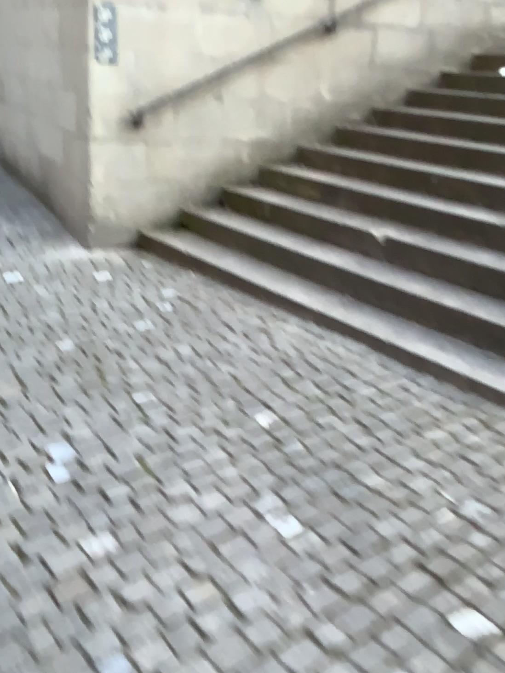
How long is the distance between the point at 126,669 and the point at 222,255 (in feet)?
10.8

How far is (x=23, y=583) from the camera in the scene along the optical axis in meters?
1.99

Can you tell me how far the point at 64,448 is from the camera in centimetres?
265

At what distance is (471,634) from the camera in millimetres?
1834

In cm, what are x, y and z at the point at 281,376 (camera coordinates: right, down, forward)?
(13, 18, 333)

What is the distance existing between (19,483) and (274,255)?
2.57 meters

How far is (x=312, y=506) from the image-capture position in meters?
2.34

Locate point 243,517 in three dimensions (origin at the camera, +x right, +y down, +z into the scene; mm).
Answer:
(-27, 568, 2278)

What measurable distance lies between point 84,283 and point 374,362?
6.63 ft

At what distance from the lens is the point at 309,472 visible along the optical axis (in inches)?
100

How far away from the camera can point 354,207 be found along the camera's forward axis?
4.99 metres

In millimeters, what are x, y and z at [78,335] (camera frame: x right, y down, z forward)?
(-905, -8, 3773)

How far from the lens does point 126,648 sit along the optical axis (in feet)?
5.87

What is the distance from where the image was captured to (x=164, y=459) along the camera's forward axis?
260 cm

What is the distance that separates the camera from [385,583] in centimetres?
201

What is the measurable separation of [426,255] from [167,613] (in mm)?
2849

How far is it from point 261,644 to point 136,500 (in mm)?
718

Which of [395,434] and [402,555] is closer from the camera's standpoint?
[402,555]

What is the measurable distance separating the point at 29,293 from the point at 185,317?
39.6 inches
